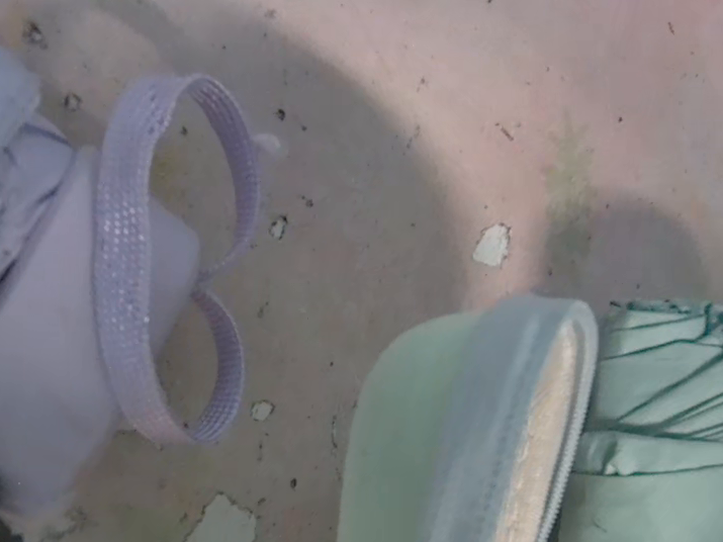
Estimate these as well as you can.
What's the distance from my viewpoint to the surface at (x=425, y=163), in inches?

6.5 inches

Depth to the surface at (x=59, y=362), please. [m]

0.097 metres

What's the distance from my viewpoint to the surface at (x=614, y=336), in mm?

141 millimetres

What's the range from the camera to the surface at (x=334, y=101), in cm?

15.3 centimetres

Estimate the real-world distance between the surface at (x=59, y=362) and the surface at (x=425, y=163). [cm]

9.6 centimetres

